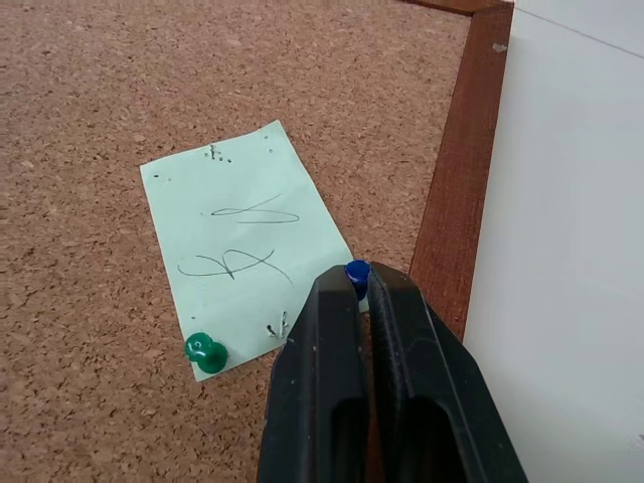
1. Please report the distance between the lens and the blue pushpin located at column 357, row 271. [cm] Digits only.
9.8
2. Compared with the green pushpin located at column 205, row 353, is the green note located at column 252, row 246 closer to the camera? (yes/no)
no
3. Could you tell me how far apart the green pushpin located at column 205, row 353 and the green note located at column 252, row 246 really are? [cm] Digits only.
3.6
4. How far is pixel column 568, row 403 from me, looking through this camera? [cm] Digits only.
11.2
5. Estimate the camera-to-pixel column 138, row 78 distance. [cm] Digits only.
15.4
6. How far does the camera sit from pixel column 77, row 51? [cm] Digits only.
16.0
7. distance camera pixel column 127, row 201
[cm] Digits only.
12.4
